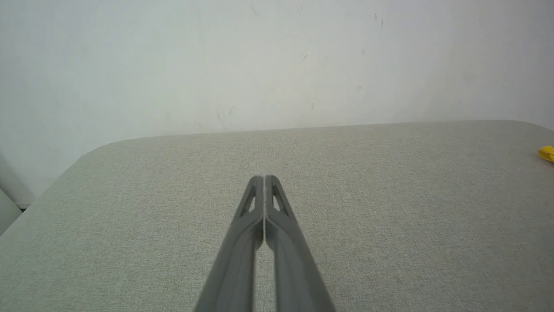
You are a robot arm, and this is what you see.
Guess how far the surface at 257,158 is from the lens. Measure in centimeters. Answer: I'd say 38.7 cm.
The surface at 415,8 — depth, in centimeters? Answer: The surface at 415,8 sits about 51.1 cm away.
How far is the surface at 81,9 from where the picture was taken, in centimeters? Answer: About 46.6 cm from the camera.
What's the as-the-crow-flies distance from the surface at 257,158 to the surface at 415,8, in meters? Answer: roughly 0.515 m
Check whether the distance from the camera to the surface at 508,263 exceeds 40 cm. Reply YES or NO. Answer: NO
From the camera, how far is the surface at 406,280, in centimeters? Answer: About 21.9 cm from the camera.
